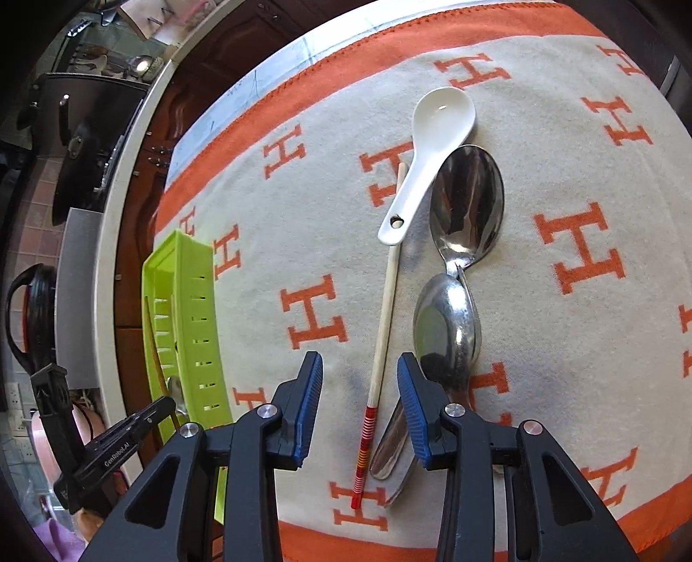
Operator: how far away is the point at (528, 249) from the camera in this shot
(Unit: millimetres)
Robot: 119 millimetres
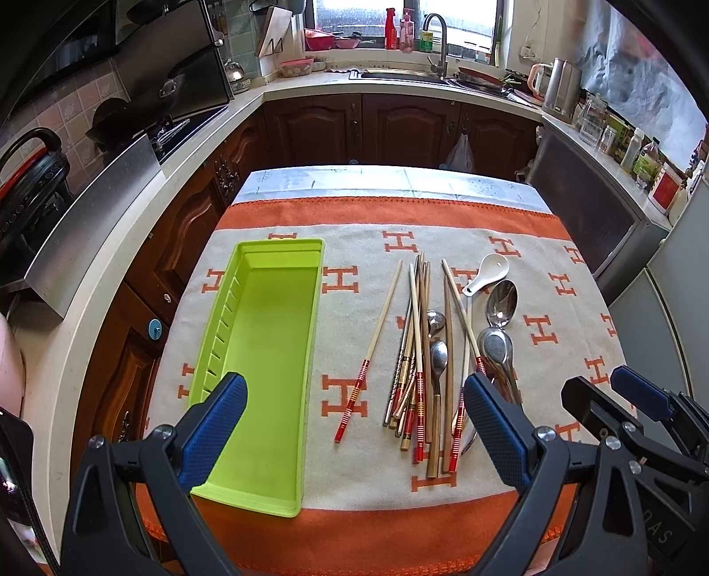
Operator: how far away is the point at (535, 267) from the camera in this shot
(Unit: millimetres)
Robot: 362 millimetres
